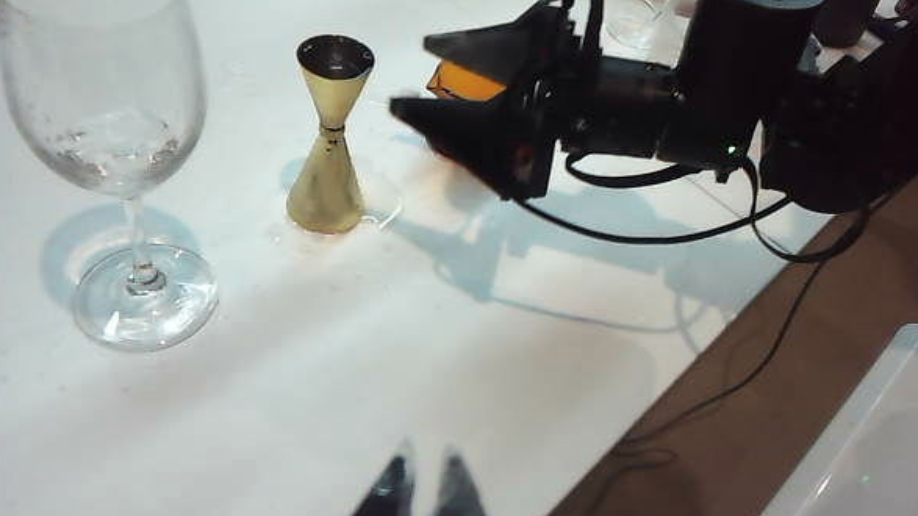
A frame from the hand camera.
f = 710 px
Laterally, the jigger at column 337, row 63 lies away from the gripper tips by 0.08 m to the left.
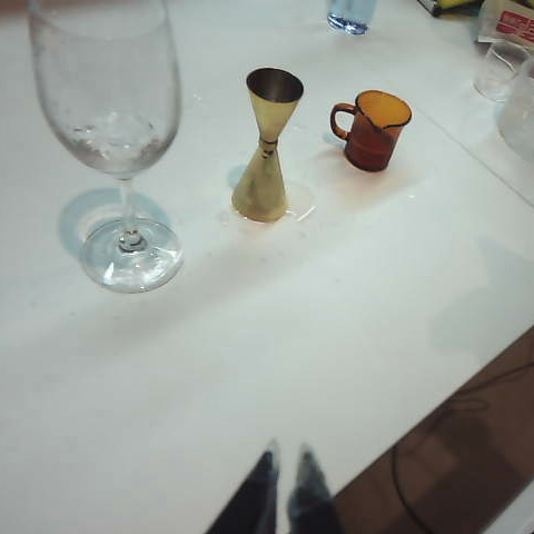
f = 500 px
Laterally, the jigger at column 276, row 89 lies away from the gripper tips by 0.04 m to the left.
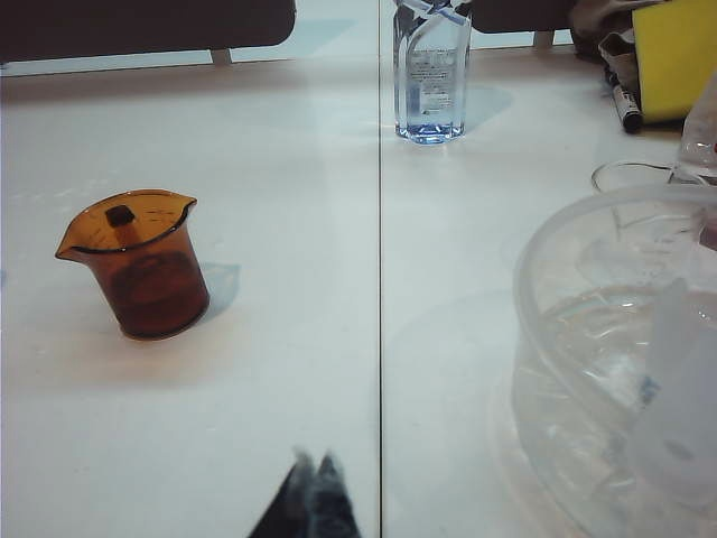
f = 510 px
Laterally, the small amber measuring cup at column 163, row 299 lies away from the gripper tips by 0.10 m to the left.
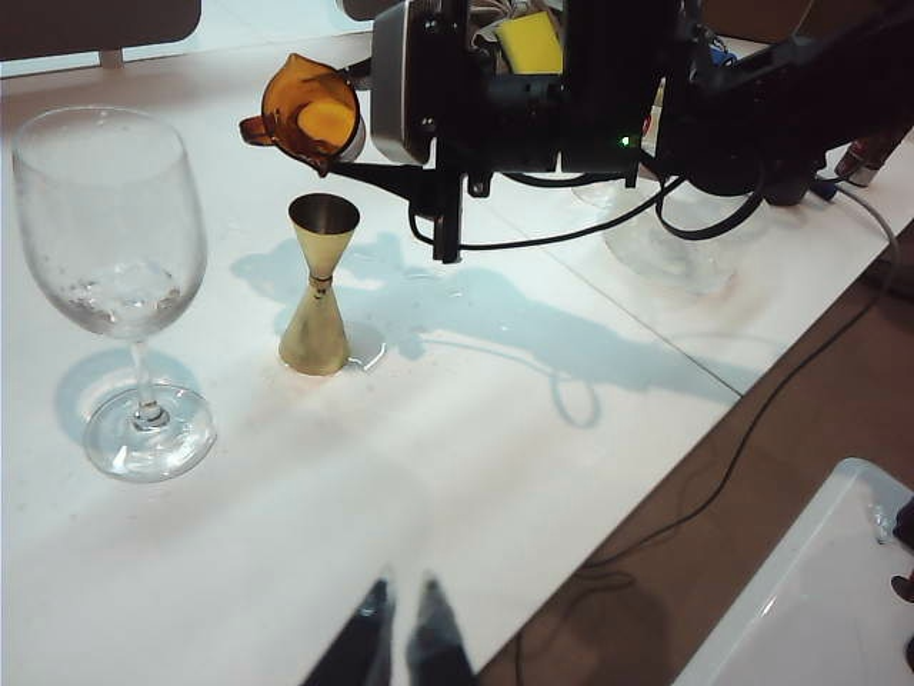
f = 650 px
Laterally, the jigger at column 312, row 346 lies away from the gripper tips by 0.11 m to the left.
